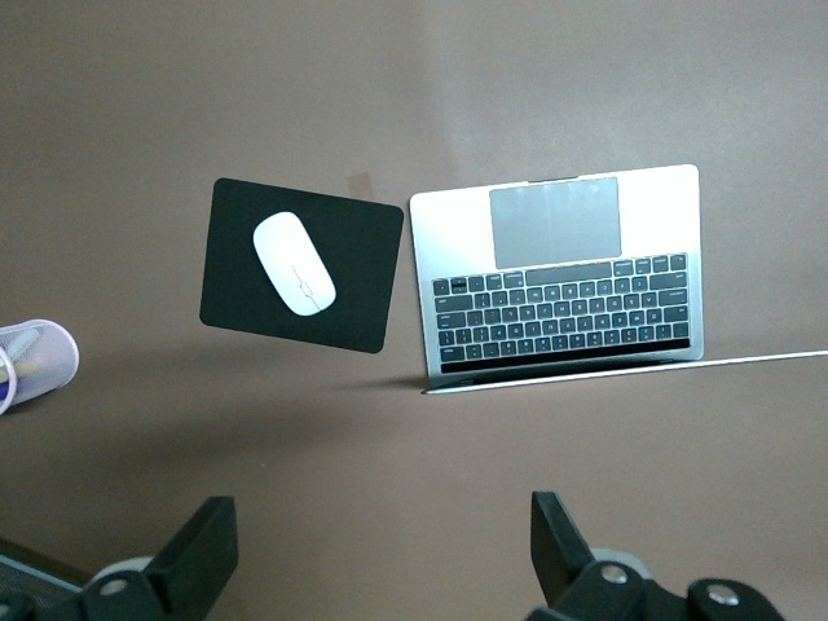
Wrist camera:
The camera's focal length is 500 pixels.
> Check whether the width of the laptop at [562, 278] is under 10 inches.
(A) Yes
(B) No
A
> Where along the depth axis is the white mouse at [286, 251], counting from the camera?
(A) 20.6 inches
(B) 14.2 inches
A
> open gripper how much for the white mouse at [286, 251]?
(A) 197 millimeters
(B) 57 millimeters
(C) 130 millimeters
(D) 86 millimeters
B
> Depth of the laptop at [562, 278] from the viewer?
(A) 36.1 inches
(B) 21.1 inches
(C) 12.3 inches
B
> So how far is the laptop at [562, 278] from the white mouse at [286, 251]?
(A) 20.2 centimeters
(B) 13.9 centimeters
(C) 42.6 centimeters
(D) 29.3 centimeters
D
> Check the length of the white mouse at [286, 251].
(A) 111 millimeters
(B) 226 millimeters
A
